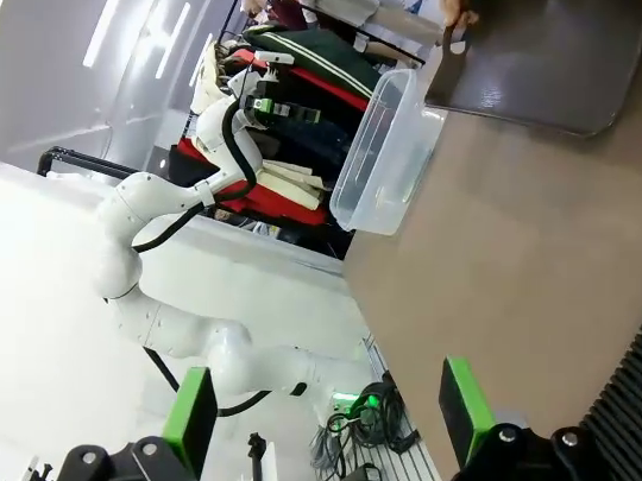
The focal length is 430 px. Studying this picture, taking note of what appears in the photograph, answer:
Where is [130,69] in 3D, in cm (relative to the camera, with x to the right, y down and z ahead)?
(-180.4, -163.1, 358.5)

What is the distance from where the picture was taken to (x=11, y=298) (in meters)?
1.781

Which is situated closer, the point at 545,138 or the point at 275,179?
the point at 545,138

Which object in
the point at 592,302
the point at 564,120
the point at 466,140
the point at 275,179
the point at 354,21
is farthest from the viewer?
the point at 354,21

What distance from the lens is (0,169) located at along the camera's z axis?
1.713m

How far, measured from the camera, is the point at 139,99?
13.935ft

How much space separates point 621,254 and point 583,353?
9.6 cm

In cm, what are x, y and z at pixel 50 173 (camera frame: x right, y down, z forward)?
(-143.5, -36.1, 195.4)

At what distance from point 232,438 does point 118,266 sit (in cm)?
98.5

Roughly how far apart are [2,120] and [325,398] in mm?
2225

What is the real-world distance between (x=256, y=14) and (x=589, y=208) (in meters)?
3.638

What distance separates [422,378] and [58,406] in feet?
7.595

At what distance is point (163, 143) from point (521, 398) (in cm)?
600.5

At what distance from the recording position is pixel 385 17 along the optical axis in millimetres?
2631

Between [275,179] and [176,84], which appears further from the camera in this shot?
[176,84]

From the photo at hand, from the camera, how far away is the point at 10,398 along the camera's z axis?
1.965 metres

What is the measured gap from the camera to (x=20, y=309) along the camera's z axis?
5.926 feet

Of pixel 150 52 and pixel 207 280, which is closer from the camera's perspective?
pixel 207 280

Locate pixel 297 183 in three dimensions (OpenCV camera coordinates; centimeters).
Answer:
(-10.5, -26.0, 194.3)

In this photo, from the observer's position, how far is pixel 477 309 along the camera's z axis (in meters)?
0.512

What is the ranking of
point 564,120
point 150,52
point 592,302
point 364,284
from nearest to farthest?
point 592,302
point 564,120
point 364,284
point 150,52

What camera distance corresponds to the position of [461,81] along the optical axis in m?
0.625

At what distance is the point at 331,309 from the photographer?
2079 millimetres
